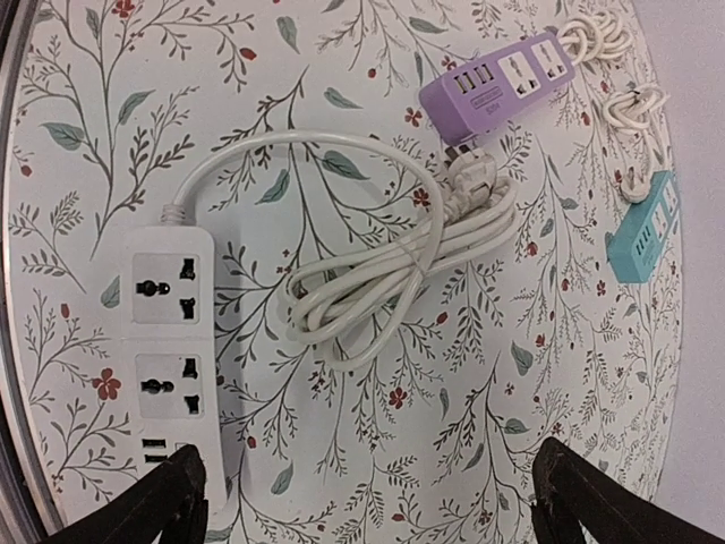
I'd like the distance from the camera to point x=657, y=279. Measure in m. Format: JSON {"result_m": 0.382}
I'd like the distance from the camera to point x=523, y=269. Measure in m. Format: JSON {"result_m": 0.290}
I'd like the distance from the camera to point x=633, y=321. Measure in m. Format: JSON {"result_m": 0.359}
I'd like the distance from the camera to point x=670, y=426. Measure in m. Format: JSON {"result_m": 0.423}
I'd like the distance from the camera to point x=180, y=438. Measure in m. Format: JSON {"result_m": 0.172}
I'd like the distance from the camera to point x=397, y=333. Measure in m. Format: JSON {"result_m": 0.250}
